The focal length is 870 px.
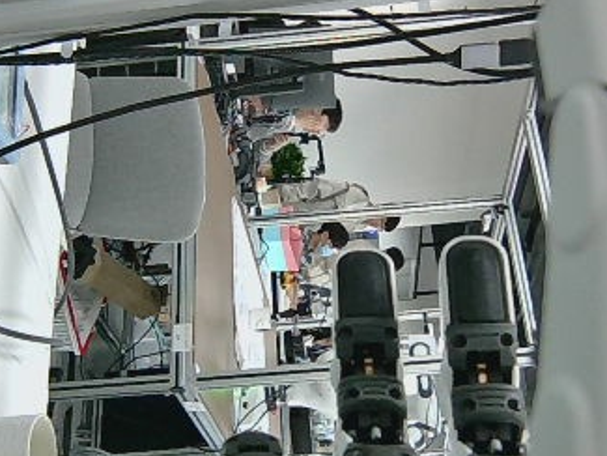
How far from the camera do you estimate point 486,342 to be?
0.234 metres

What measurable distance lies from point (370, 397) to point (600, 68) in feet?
0.483

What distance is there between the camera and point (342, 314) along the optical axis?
24.7cm

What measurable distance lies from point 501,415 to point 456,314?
3.2 centimetres

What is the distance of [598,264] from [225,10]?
1.637ft

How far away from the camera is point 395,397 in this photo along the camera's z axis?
23.3 cm

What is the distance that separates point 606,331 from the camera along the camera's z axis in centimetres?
9.1

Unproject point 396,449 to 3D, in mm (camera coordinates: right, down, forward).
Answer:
(24, 58, 225)

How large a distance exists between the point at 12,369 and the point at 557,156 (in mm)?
1080

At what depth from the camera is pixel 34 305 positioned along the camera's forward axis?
47.14 inches

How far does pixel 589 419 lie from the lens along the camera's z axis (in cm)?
9.1

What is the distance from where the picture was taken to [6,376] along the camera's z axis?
1070 mm

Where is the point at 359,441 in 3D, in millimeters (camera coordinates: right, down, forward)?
(15, 56, 225)

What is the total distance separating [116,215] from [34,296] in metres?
0.650

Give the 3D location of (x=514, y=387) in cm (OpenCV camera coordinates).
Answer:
(5.7, 4.3, 23.2)

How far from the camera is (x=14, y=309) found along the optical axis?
1.115 metres

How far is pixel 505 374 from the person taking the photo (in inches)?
9.11
